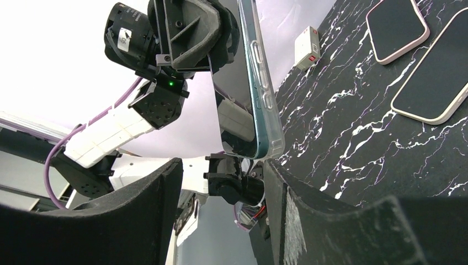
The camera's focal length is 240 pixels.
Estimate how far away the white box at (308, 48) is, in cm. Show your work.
Physical span ≈ 6.5 cm
Opposite edges: (294, 48), (319, 48)
Apparent span = 319 - 294 = 25 px
Depth = focal length * physical span / apparent span = 240 * 6.5 / 25 = 62.4 cm
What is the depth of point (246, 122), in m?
0.147
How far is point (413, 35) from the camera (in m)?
0.357
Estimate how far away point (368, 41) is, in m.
0.452
